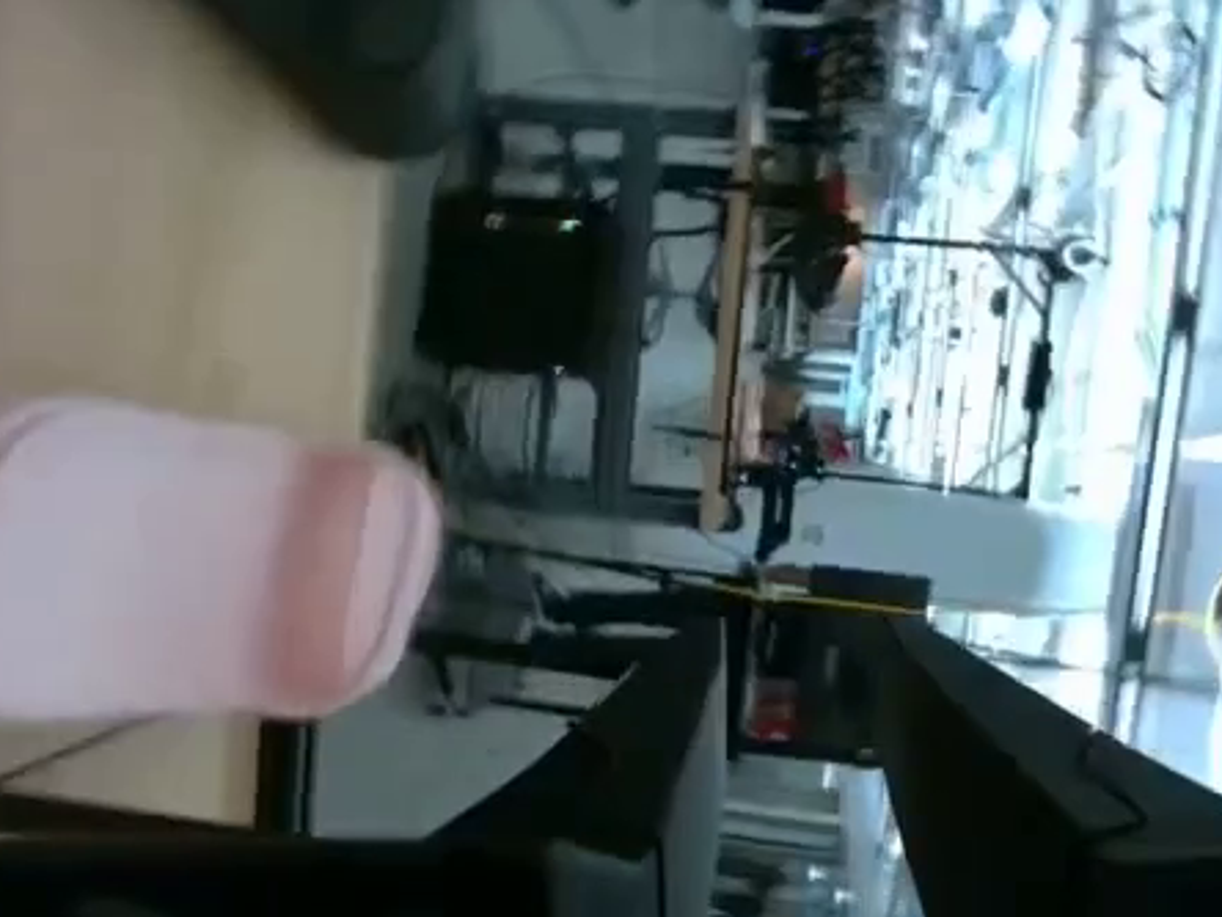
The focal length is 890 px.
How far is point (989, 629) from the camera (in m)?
3.445
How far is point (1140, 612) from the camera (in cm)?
335.5
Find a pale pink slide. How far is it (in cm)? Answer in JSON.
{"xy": [111, 560], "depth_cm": 22.1}
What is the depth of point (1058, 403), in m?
3.324
